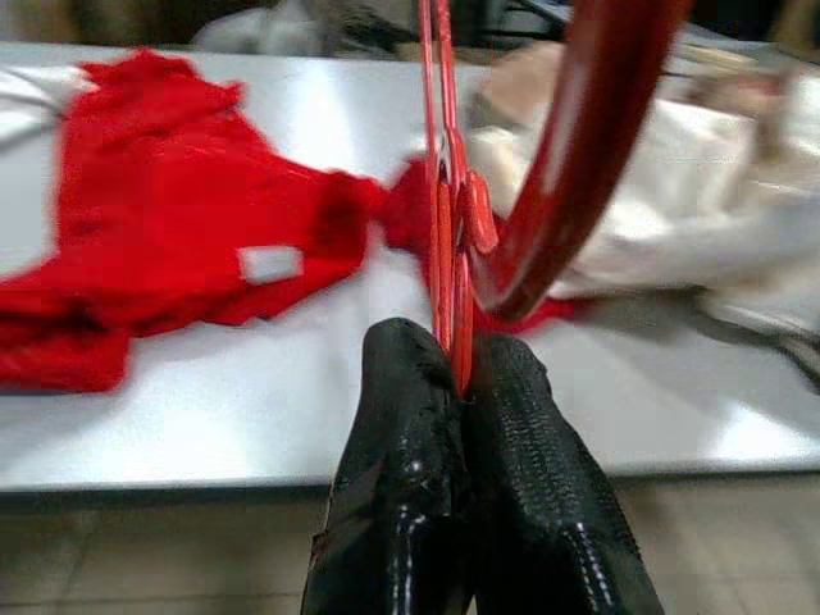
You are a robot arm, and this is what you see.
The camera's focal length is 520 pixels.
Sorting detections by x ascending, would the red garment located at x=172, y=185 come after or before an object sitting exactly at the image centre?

before

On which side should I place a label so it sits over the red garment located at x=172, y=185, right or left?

left

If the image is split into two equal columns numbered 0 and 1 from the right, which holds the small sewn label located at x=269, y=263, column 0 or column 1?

column 1

